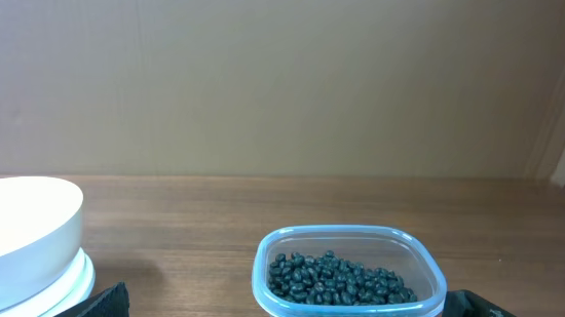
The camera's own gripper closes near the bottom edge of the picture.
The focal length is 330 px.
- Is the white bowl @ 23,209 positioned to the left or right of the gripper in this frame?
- Left
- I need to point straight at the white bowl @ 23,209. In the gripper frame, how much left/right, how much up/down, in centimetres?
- Left by 29.6 centimeters; down by 10.6 centimeters
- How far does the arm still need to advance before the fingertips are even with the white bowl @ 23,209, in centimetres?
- About 24.4 centimeters
